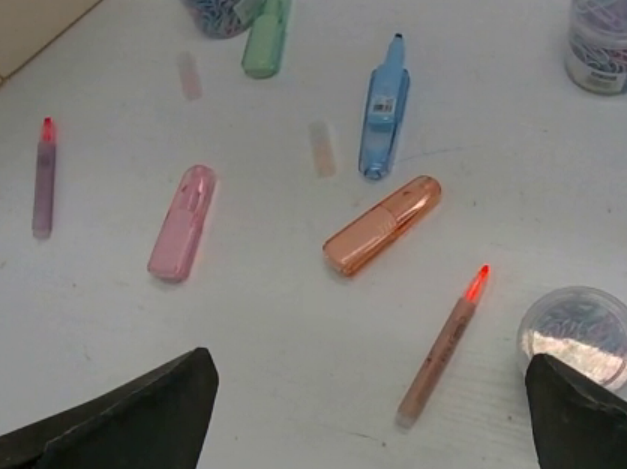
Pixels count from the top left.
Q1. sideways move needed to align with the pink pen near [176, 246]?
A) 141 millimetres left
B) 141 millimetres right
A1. A) 141 millimetres left

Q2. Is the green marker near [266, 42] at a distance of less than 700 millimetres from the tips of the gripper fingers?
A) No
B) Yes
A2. B) Yes

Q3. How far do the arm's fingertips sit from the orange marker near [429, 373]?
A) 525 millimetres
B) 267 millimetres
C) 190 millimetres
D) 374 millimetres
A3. C) 190 millimetres

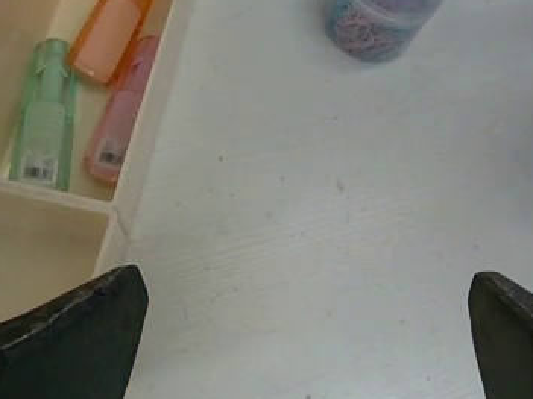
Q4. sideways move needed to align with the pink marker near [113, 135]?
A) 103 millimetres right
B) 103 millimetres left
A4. B) 103 millimetres left

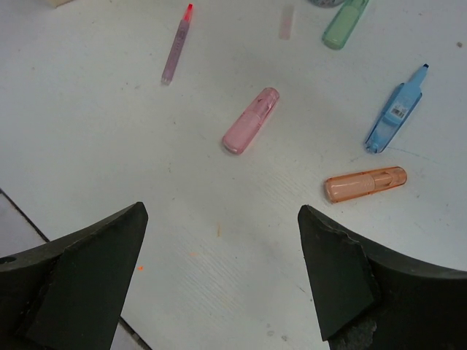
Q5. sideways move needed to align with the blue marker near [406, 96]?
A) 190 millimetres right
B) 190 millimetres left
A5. A) 190 millimetres right

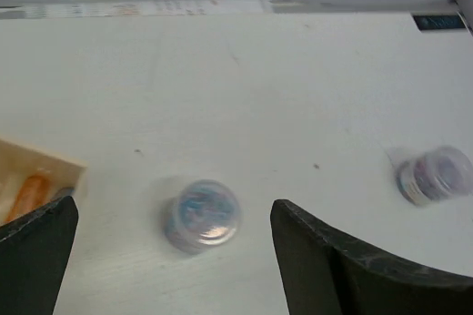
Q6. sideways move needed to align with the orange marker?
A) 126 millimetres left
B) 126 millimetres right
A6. A) 126 millimetres left

